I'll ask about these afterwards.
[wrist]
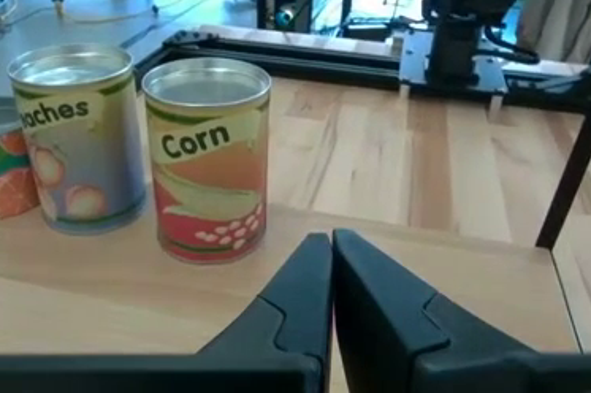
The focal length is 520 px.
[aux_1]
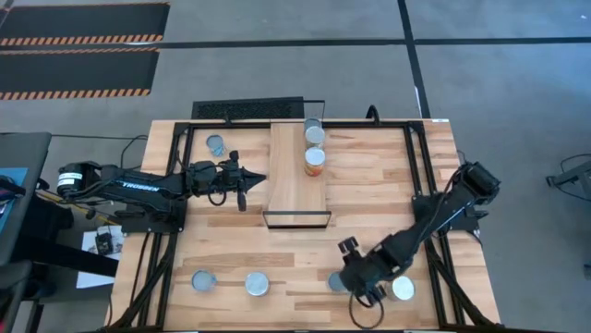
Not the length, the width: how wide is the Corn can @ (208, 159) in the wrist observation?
2.4 inches
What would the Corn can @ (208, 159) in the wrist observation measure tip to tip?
4.6 inches
